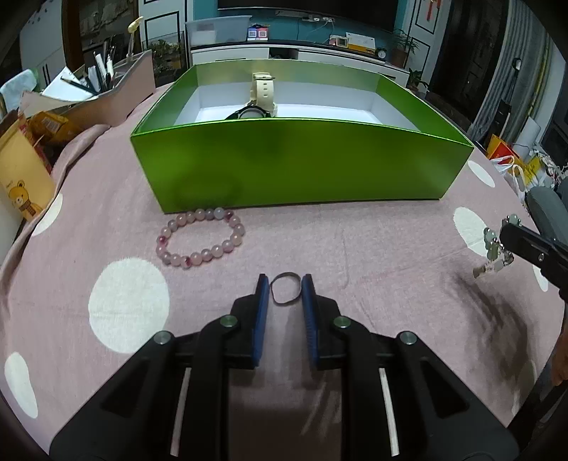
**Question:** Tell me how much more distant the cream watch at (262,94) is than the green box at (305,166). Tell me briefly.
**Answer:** About 6.8 centimetres further away.

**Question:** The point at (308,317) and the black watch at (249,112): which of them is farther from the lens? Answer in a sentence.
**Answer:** The black watch at (249,112) is deeper.

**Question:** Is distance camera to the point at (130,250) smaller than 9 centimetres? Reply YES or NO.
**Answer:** NO

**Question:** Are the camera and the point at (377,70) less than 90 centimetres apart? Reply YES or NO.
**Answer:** NO

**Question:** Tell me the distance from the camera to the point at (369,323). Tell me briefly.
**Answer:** About 11.8 centimetres.

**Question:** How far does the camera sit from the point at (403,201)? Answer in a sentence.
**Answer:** I'd say 18.6 centimetres.

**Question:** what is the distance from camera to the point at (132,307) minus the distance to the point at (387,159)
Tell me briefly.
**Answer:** Looks like -3.2 centimetres.

